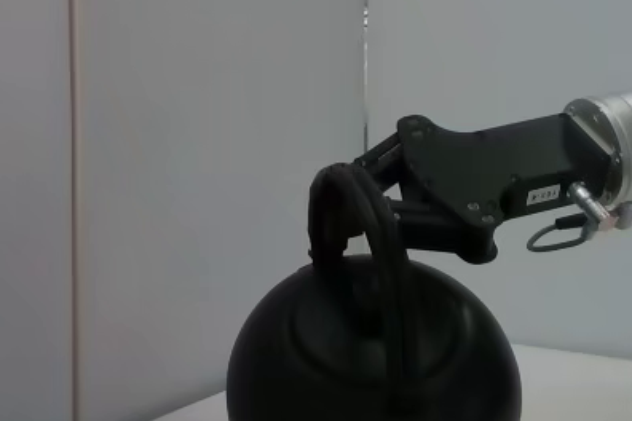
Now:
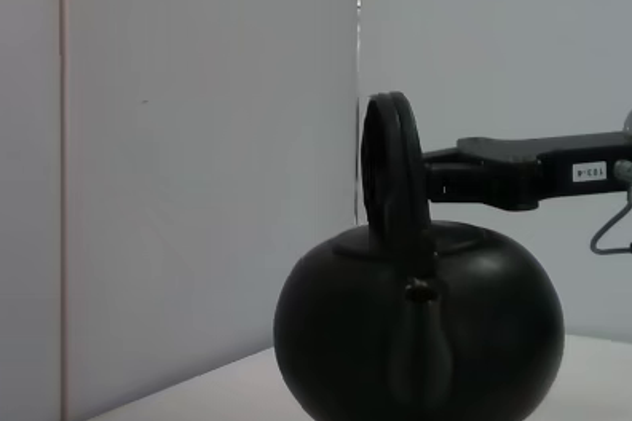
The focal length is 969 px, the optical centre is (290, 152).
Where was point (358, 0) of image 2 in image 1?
[365, 18]
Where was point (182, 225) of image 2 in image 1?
[192, 244]
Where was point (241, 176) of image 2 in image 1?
[250, 194]
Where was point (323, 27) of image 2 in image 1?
[330, 45]
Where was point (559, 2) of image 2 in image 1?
[565, 17]
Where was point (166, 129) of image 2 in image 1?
[175, 149]
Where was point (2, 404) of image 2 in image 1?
out of view
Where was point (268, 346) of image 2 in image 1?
hidden
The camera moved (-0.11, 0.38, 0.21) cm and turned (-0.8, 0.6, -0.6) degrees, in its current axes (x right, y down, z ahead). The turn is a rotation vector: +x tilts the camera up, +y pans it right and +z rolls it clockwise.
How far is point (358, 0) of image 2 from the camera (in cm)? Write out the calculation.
In image 1: (365, 18)
Lens distortion: small
Corrected for the turn = (365, 18) rotated by (0.8, -0.6, 0.6) degrees = (356, 5)
Shift in y = 5 - 0 = 5 px, too small to triangulate
Depth by eye ~ 95.7 cm
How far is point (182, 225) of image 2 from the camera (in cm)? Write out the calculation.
In image 1: (192, 244)
Lens distortion: small
Corrected for the turn = (192, 244) rotated by (0.8, -0.6, 0.6) degrees = (181, 229)
Shift in y = 229 - 225 = 4 px, too small to triangulate
Depth by eye ~ 72.8 cm
